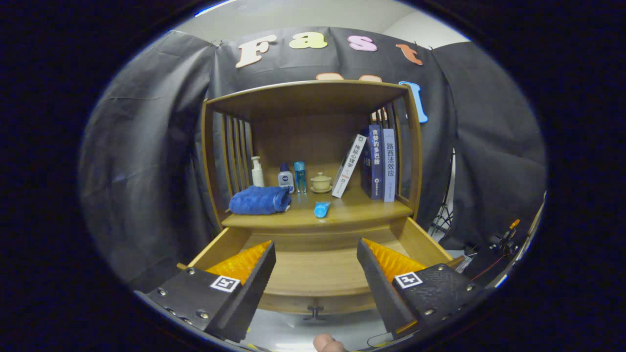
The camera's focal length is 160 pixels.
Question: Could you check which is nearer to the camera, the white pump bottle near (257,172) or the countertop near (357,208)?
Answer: The countertop.

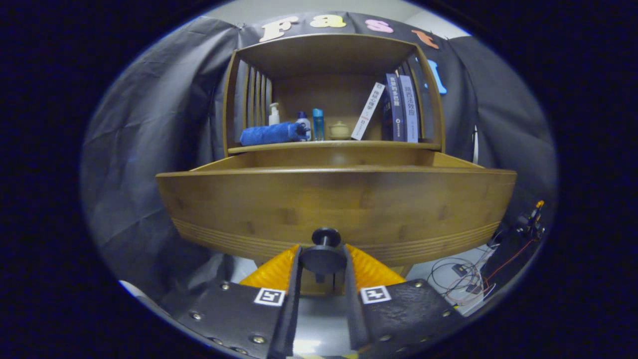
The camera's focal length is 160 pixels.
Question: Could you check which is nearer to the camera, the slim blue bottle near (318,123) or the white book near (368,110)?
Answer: The white book.

